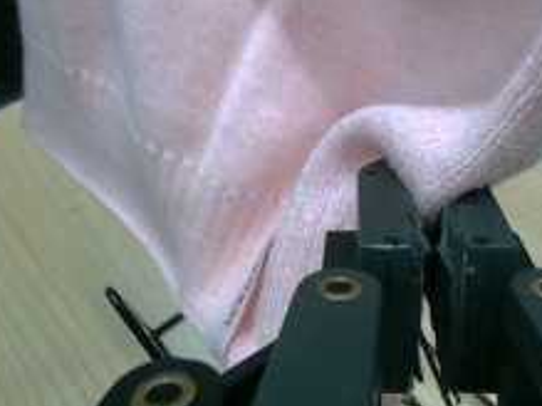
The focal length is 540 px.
Operator: Report the depth value at the pink beanie at pixel 318,30.
Robot: 13.3 centimetres
Operator: Point 53,243 is how far from the camera?
Robot: 44.1 centimetres
Operator: Which sits in front relative to the camera, point 122,253 or point 461,241?
Robot: Point 461,241
Operator: What margin of depth does point 112,345 have over point 466,228?
Robot: 29.9 centimetres
Operator: Can you measure point 461,241 to the pink beanie at pixel 318,30?
Robot: 7.7 centimetres
Operator: Kindly provide the distance between point 112,345 and point 122,253.
Robot: 7.2 centimetres
Operator: Does point 350,241 lie farther from the camera than point 303,241?
Robot: No
Operator: Point 350,241 from point 53,243, distance?
Robot: 39.3 centimetres
